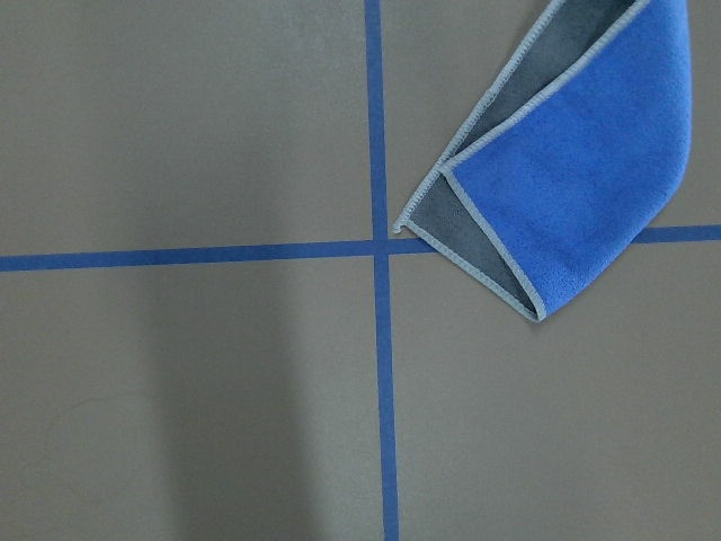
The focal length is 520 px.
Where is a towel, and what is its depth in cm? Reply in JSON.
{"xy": [567, 158], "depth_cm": 33.6}
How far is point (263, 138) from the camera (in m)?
0.34
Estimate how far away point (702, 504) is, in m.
0.35
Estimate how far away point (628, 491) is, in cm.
35.1
